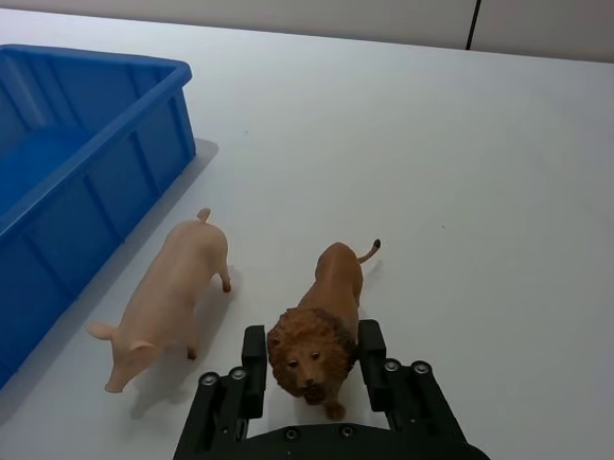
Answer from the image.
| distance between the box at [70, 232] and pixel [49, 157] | 15.4 centimetres. |
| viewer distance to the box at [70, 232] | 22.6 centimetres. |
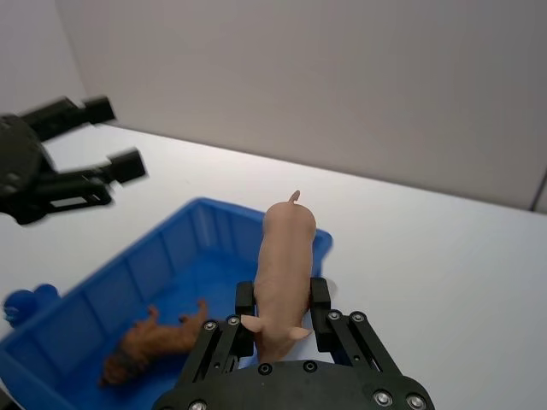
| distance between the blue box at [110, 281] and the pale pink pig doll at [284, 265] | 22.3 centimetres. |
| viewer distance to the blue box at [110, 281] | 31.2 centimetres. |
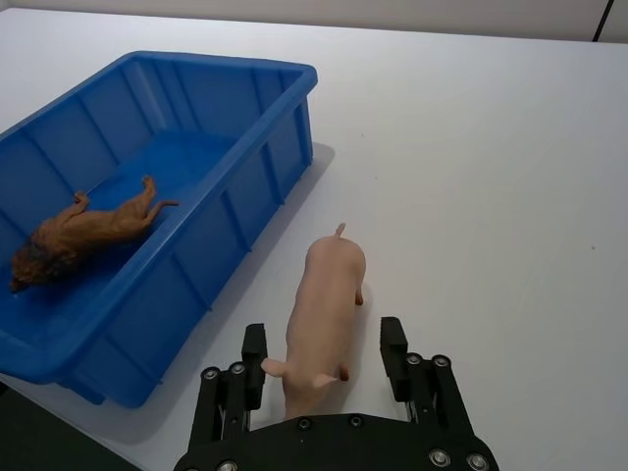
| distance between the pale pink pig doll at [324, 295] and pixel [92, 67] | 50.0 centimetres. |
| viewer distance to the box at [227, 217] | 22.0 centimetres. |
